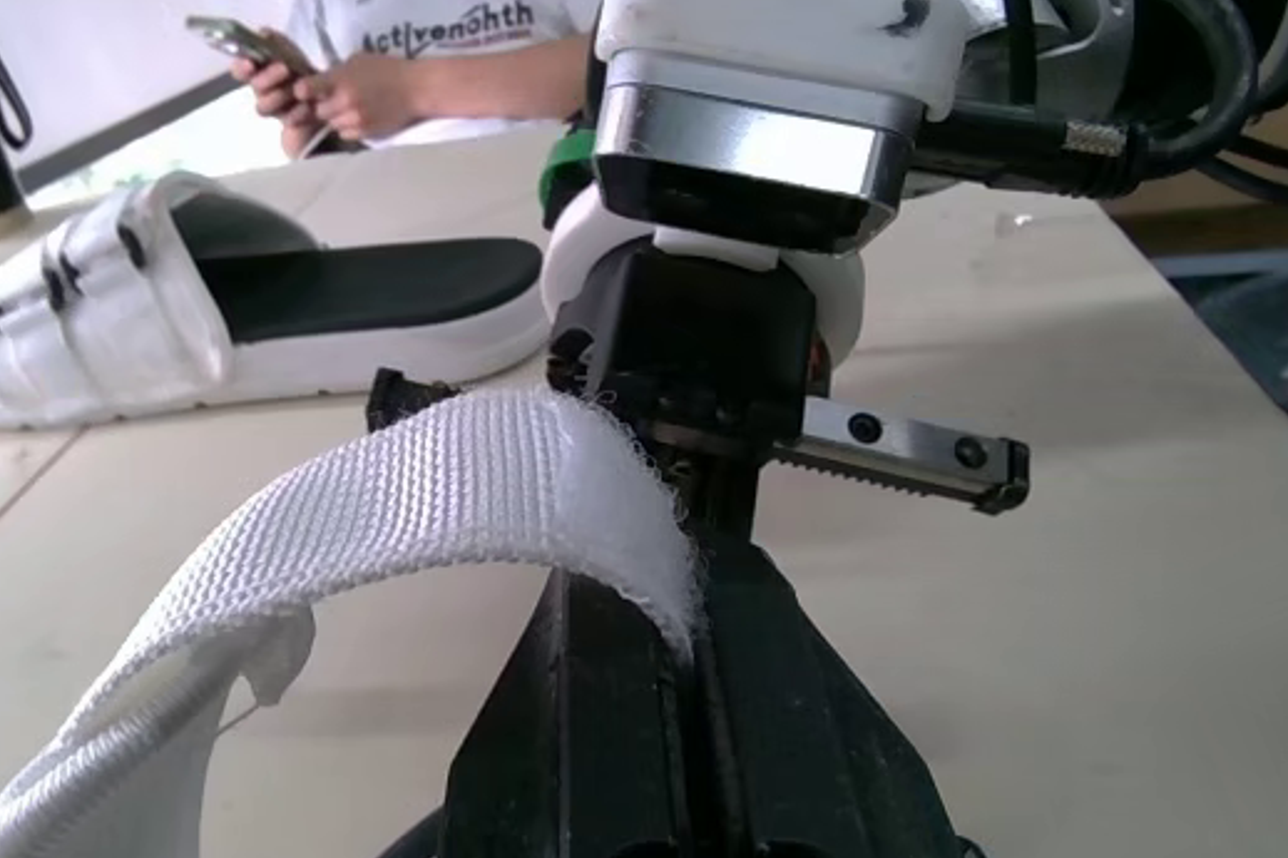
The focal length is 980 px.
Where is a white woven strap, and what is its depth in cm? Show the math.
Location: (100, 317)
Edge pixels: (81, 214), (130, 410)
Size in pixels = √((130 - 81)² + (410 - 214)²) = 202 px
True size ≈ 7.4 cm
Distance = focal length × true size / size in pixels = 980 × 7.4 / 202 = 35.9 cm
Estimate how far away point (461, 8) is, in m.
1.023
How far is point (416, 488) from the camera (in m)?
0.073
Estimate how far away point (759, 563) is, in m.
0.081
